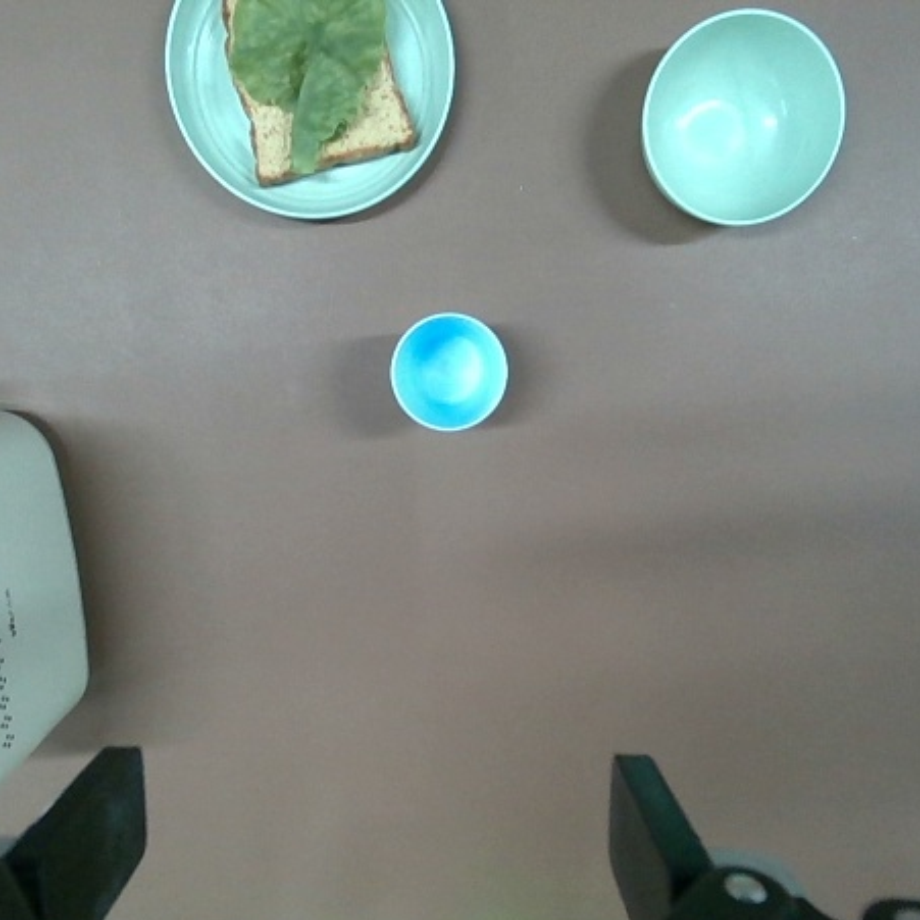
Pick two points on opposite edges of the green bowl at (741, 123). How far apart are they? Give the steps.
Real size ~ 13.2 cm
Opposite edges: (643, 116), (843, 116)
Apparent size = 843 - 643 = 200 px
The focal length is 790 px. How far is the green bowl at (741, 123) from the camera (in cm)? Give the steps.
Depth = focal length * real size / apparent size = 790 * 13.2 / 200 = 52.1 cm
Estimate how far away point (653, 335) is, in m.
0.602
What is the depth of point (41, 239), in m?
0.584
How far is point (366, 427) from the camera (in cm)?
61.4
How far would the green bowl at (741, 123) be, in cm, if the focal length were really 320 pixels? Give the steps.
Depth = focal length * real size / apparent size = 320 * 13.2 / 200 = 21.1 cm
